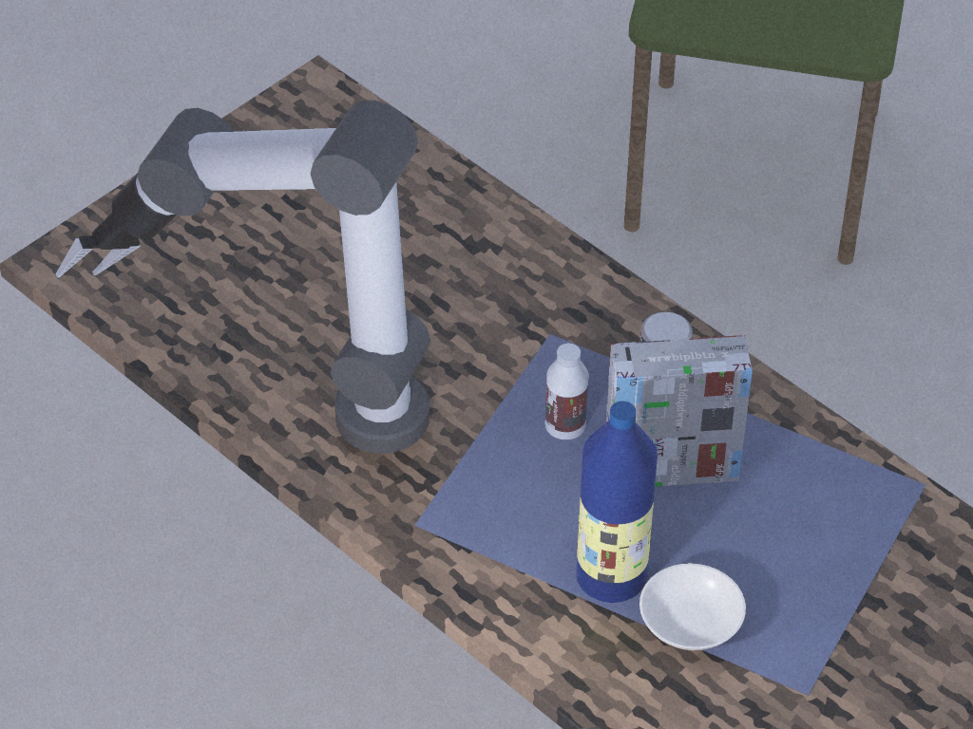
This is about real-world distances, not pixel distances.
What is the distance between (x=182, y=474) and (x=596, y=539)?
1.36 metres

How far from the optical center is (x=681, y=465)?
3515 millimetres

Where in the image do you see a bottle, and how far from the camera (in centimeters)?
(566, 394), 352.6 centimeters

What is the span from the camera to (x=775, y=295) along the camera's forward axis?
482.3 centimetres

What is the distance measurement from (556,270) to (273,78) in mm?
1523

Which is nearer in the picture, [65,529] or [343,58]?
[65,529]

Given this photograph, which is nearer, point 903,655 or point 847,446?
point 903,655

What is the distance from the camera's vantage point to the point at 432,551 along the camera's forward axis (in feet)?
11.39

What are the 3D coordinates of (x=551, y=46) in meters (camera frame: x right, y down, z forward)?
(0.123, -0.598, 5.243)

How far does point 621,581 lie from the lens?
3389mm

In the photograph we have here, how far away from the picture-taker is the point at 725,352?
3.41 meters

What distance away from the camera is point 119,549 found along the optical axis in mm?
4443

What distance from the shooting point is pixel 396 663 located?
430.0 cm

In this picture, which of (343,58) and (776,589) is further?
(343,58)

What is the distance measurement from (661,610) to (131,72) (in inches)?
84.89

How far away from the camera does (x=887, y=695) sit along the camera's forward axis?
3.33 m

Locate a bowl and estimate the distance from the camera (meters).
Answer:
(692, 607), 3.412 meters

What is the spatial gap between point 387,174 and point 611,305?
2.011 ft

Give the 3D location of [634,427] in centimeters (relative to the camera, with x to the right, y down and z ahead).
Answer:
(17.1, 7.3, 322.8)
